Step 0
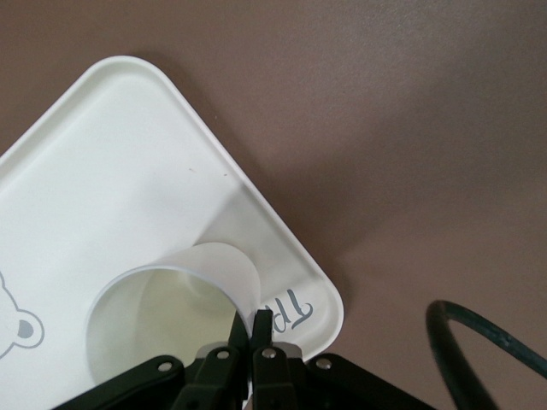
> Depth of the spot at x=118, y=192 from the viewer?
21.0 centimeters
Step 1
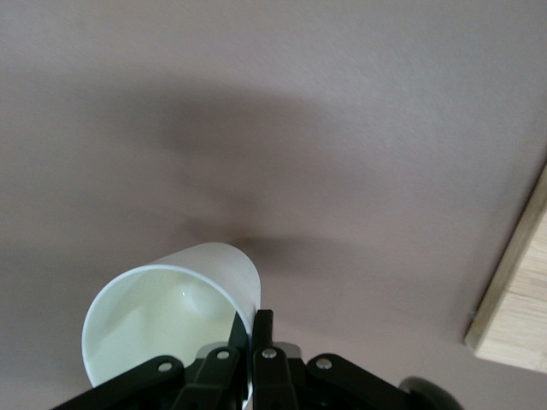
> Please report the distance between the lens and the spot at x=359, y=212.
21.5 centimeters
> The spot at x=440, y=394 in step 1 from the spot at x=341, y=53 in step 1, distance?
24.9 centimeters
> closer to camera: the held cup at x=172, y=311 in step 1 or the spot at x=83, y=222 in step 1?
The held cup at x=172, y=311 in step 1
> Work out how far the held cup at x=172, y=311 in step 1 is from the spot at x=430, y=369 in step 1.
19.6 centimeters
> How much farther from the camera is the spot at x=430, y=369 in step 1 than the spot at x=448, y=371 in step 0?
13.0 centimeters
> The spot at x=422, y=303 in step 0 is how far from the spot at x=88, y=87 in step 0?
24.4 centimeters
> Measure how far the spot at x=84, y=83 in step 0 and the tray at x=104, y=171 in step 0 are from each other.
5.2 centimeters
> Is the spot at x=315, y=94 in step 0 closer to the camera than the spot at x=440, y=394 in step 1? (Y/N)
Y
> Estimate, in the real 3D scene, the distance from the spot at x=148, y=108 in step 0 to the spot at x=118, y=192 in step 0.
5.7 centimeters
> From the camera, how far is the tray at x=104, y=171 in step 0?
20.7 centimeters
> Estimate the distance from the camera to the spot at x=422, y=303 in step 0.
21.3 centimeters
